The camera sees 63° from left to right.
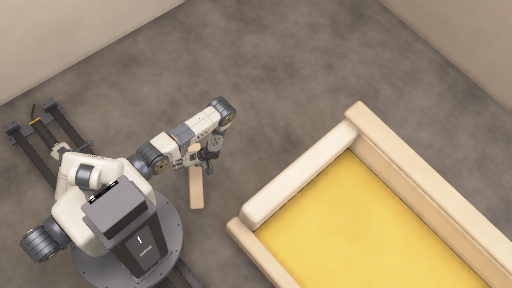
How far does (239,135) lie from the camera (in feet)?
7.558

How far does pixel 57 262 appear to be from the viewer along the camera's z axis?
6.276ft

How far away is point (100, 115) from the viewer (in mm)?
2244

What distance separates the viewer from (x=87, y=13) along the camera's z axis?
214.4 centimetres

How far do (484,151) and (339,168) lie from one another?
3.013ft

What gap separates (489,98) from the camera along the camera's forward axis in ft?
8.672

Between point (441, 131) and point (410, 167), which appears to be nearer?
point (410, 167)

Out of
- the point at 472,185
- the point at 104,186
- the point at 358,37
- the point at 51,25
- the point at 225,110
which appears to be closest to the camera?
the point at 104,186

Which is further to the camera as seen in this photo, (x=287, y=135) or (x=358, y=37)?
(x=358, y=37)

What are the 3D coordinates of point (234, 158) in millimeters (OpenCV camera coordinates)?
(-115, 77, 2243)

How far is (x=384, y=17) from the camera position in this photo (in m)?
2.814

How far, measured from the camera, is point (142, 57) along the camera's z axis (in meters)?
2.431

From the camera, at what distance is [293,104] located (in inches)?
95.79

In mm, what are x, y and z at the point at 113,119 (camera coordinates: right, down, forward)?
(-761, -131, 2244)

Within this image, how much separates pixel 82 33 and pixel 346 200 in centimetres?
164.7

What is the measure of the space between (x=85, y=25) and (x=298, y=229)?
1524mm

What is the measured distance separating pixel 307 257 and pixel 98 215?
1256 mm

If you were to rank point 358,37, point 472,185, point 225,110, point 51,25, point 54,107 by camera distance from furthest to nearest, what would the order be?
1. point 358,37
2. point 472,185
3. point 54,107
4. point 51,25
5. point 225,110

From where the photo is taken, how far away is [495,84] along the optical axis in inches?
101.57

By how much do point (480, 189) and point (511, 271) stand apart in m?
0.561

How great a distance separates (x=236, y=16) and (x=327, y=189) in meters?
1.236

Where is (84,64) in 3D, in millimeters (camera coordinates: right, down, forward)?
(-963, -447, 2361)

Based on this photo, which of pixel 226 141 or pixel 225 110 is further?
pixel 226 141
